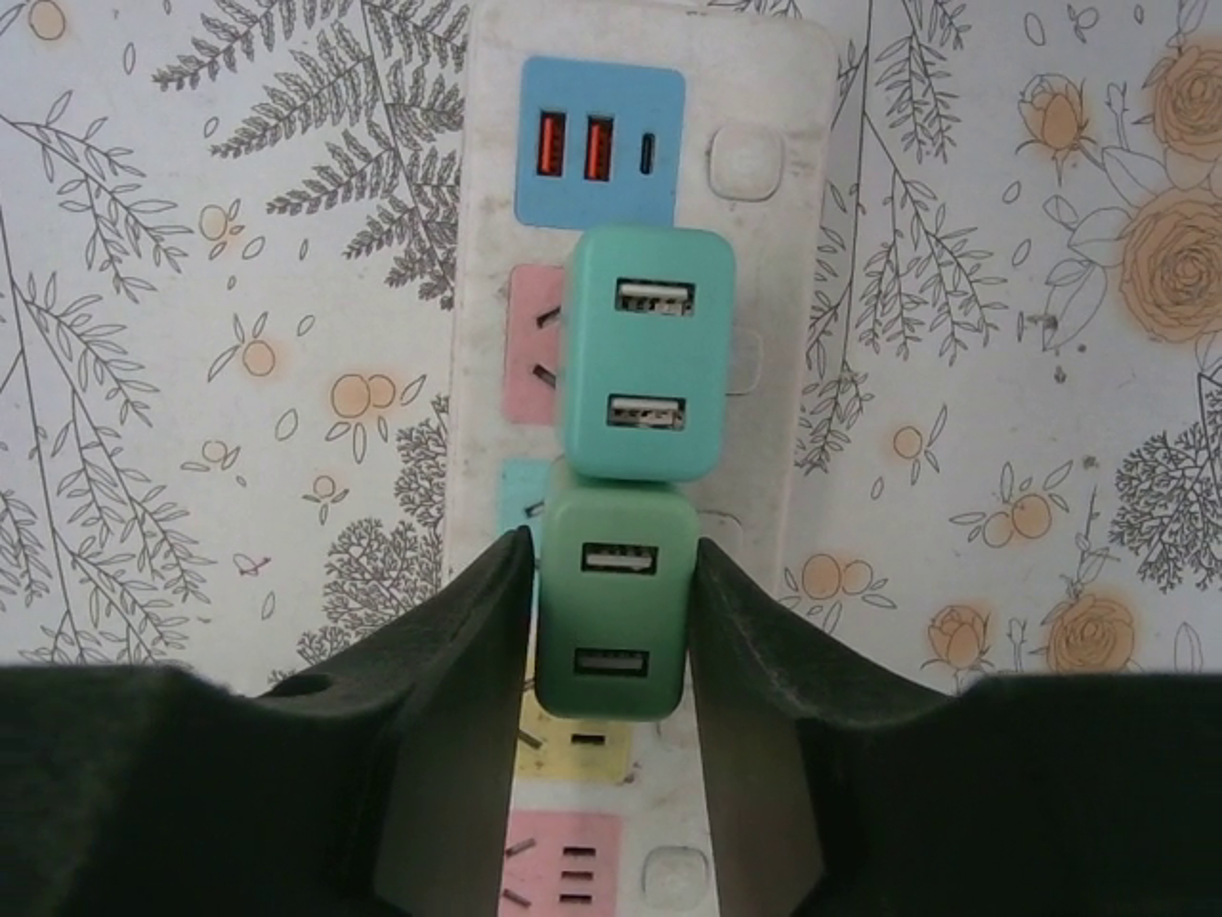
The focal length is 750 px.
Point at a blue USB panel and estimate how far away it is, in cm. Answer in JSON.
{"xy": [602, 144], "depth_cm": 15.7}
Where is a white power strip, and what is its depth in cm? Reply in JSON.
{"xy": [787, 268], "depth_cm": 16.3}
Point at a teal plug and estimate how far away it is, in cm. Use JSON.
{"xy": [650, 352], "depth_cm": 11.7}
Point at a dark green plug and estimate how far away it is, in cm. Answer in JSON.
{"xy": [615, 602], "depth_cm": 12.4}
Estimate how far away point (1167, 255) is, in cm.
19.9
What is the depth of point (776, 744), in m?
0.065
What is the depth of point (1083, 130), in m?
0.193
